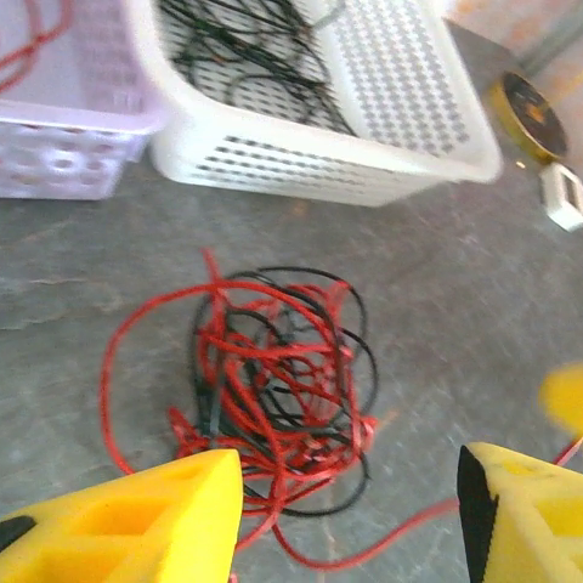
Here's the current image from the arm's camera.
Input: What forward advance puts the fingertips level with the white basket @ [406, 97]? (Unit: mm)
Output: 378 millimeters.
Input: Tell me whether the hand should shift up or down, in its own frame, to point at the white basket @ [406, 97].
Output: Up.
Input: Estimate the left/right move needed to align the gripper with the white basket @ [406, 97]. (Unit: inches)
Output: Right: 1.9 inches.
